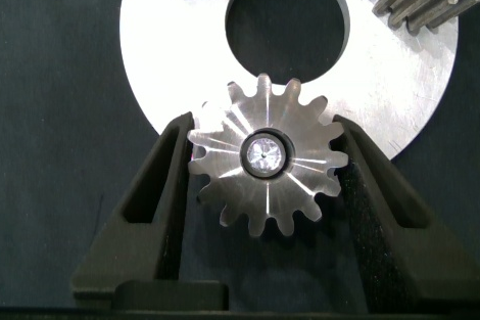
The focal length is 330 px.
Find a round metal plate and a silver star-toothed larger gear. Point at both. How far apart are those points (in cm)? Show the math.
Round metal plate: pixel (382, 86), depth ≈ 13.5 cm
Silver star-toothed larger gear: pixel (269, 161), depth ≈ 9.9 cm
Offset across the image ≈ 5.7 cm
Depth offset = 13.5 - 9.9 = 3.6 cm
Total distance = sqrt(offset across the image^2 + depth offset^2) = sqrt(5.7^2 + 3.6^2) = 6.7 cm
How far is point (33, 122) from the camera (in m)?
0.144
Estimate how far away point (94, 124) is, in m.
0.144
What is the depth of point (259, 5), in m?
0.144
